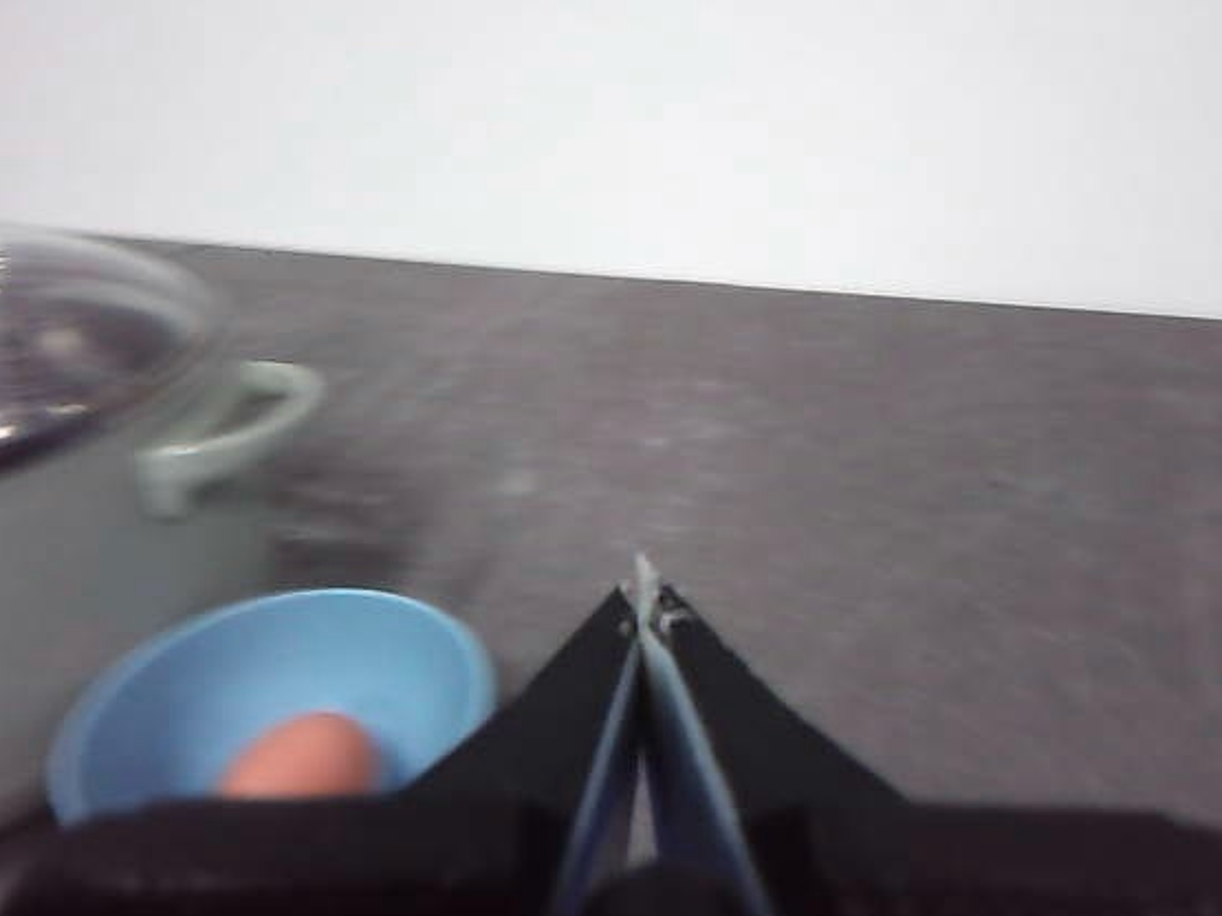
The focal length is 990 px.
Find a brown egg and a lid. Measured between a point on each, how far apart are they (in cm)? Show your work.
Brown egg: pixel (307, 756), depth: about 30.1 cm
Lid: pixel (23, 377), depth: about 41.7 cm
Gap in the image plane: about 19.8 cm
Depth gap = 41.7 - 30.1 = 11.6 cm
Distance = sqrt(gap in the image plane^2 + depth gap^2) = sqrt(19.8^2 + 11.6^2) = 22.9 cm
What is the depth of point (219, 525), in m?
0.34
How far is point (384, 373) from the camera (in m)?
0.64
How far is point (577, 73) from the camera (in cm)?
75.2
